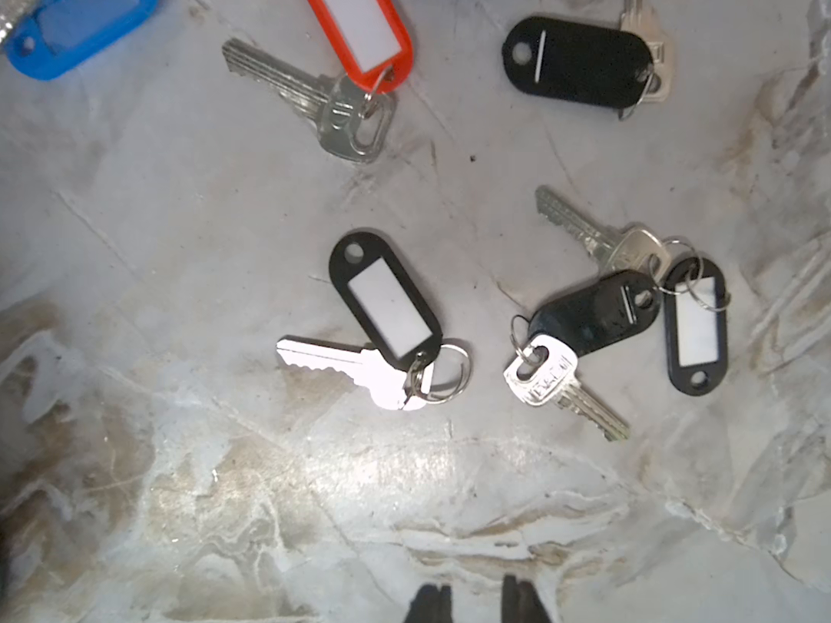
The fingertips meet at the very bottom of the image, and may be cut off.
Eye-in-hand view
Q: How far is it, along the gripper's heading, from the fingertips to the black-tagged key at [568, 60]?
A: Roughly 11.8 centimetres.
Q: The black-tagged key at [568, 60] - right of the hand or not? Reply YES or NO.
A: YES
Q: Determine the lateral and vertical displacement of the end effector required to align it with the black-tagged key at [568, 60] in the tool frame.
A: Right 2.7 centimetres, then up 8.2 centimetres.
